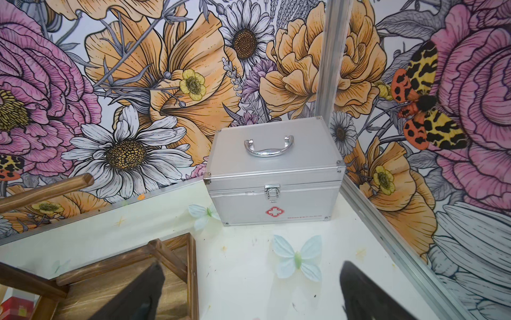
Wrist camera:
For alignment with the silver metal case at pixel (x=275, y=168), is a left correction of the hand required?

no

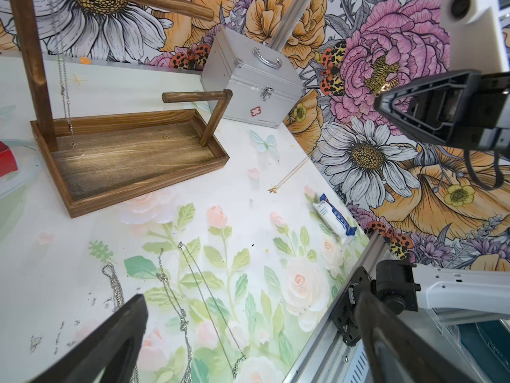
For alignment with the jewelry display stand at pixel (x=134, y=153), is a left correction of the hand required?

yes

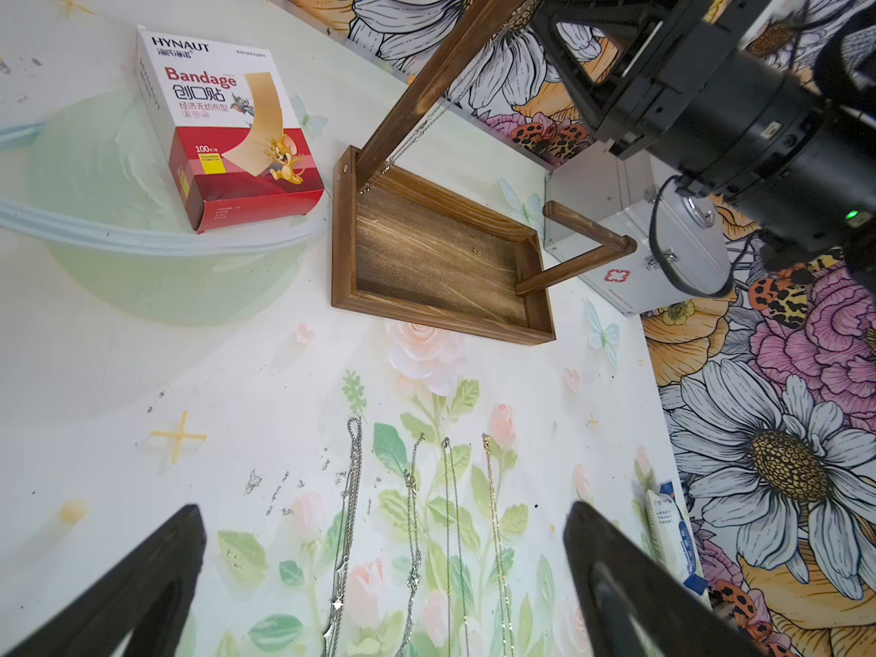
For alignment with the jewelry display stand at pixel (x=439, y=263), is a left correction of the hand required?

no

